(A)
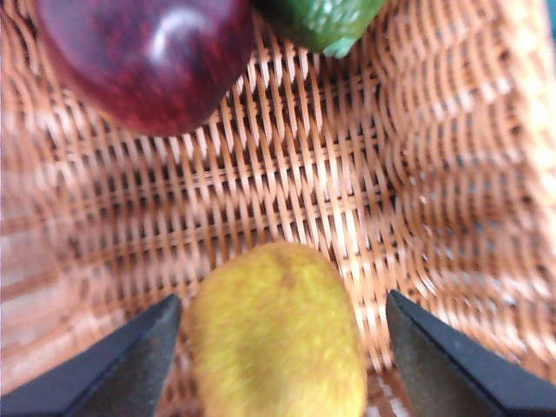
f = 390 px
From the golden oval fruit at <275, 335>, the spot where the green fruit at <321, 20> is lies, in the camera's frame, 1 centimetre right, 9 centimetres up and 1 centimetre forward.
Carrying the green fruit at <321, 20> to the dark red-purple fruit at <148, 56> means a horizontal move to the left in the frame.
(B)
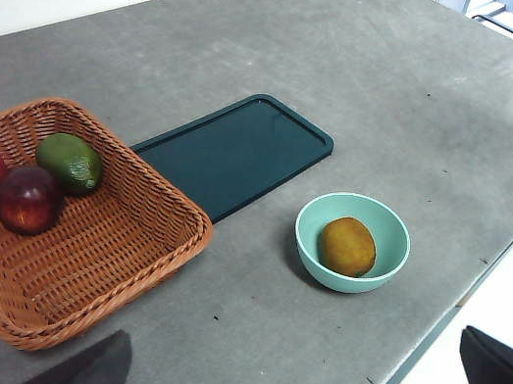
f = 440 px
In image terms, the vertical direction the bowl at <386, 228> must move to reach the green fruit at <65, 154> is up.
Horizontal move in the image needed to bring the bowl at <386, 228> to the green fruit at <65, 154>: left.
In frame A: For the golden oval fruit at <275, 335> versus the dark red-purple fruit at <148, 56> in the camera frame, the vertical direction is down.
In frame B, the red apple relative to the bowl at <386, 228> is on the left.
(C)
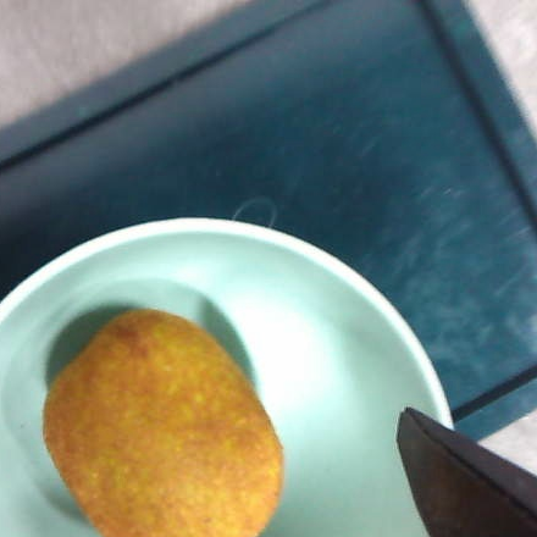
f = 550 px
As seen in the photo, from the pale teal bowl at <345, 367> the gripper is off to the left.
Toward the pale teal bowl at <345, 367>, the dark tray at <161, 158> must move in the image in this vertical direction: down.
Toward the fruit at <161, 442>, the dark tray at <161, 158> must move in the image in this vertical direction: down.
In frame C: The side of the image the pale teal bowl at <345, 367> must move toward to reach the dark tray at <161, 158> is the left.
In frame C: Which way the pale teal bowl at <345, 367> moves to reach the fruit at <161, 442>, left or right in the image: left.
